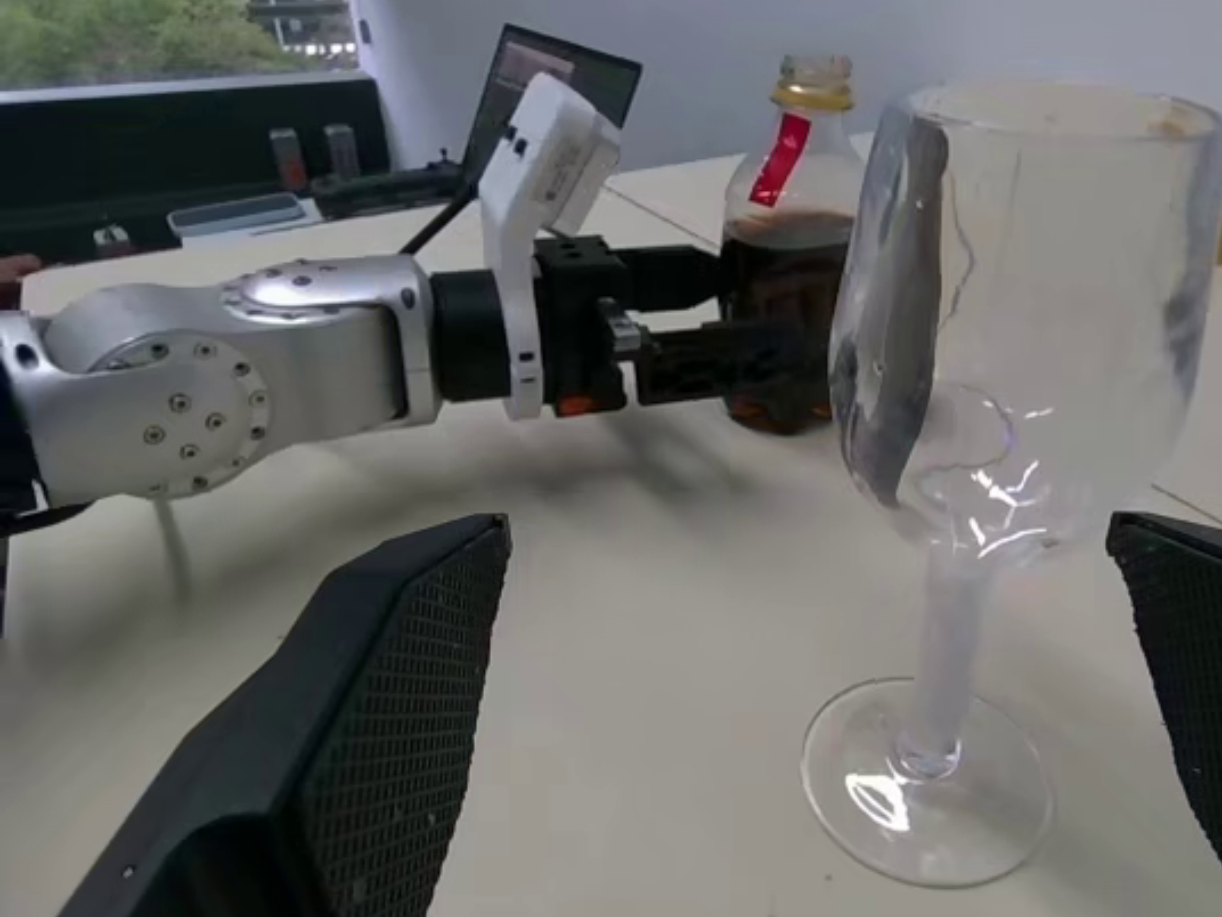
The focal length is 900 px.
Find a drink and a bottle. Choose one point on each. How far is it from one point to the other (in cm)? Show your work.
Drink: at (783, 261), depth ≈ 35.1 cm
Bottle: at (792, 195), depth ≈ 35.1 cm
Difference in the image plane ≈ 2.6 cm
Depth difference = 35.1 − 35.1 = 0.0 cm
Total distance = √(difference in the image plane² + depth difference²) = √(2.6² + 0.0²) = 2.6 cm
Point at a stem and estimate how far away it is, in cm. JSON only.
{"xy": [929, 747], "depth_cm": 24.6}
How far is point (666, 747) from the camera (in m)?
0.25
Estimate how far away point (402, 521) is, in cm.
34.3
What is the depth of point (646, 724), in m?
0.26
